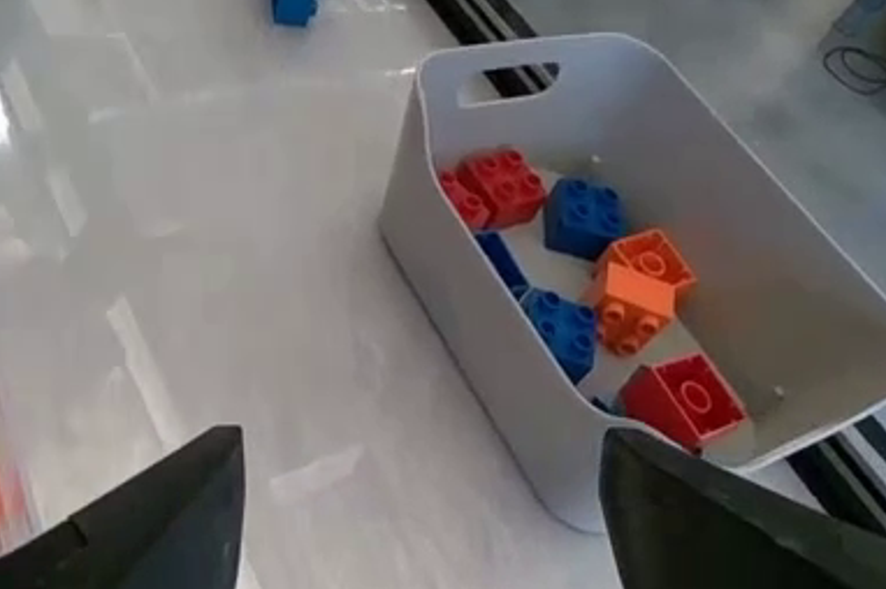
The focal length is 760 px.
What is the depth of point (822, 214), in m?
1.920
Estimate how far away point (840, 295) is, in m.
0.298
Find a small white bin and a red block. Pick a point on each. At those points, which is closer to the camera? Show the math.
Small white bin: at (808, 342), depth ≈ 31.4 cm
Red block: at (495, 172), depth ≈ 35.8 cm
Comparison: 31.4 < 35.8
Closer to the camera: small white bin
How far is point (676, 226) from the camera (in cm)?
35.6
